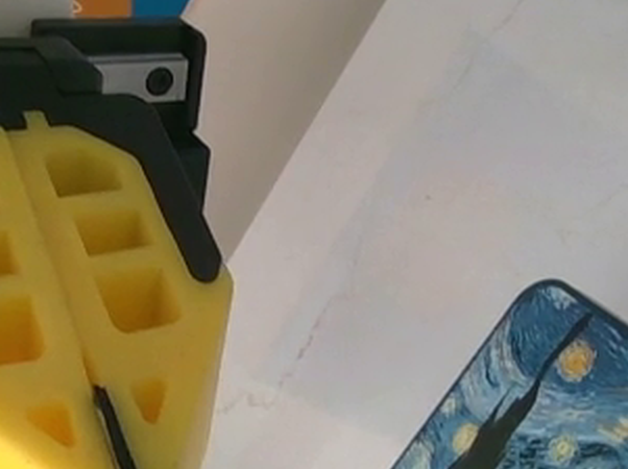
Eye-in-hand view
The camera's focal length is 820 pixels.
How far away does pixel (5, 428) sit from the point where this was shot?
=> I'd estimate 9.1cm.
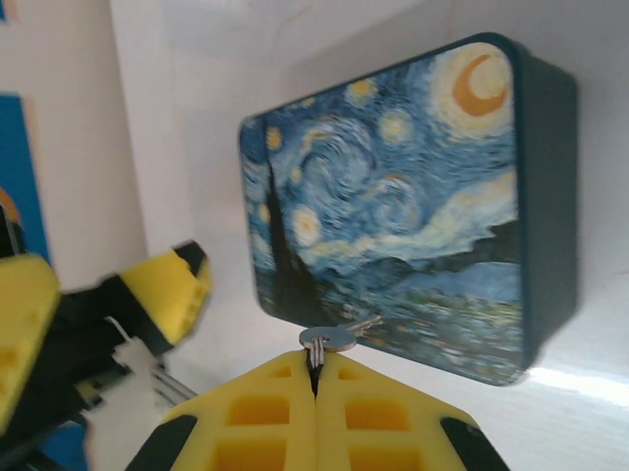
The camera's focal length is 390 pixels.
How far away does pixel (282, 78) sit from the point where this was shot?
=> I'd estimate 32.4cm.
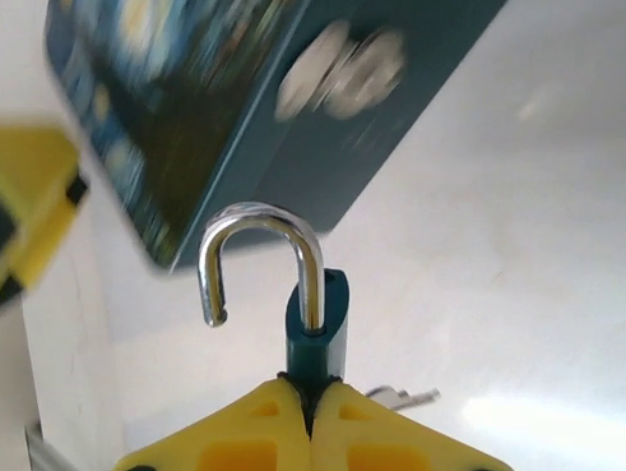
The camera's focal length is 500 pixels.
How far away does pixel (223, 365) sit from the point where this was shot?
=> I'd estimate 28.2cm.
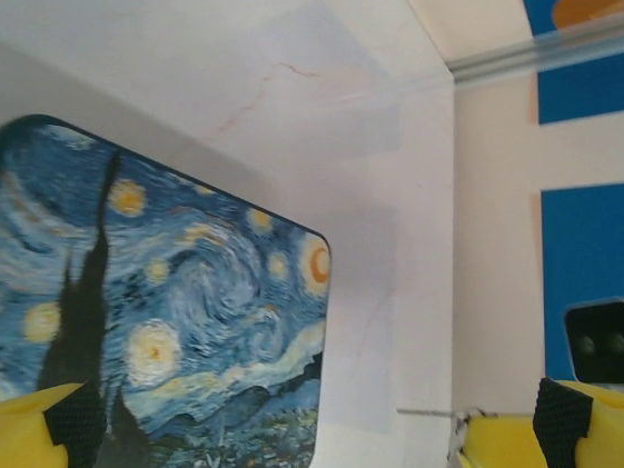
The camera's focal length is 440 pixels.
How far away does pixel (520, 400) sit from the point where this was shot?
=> I'd estimate 66.2cm.
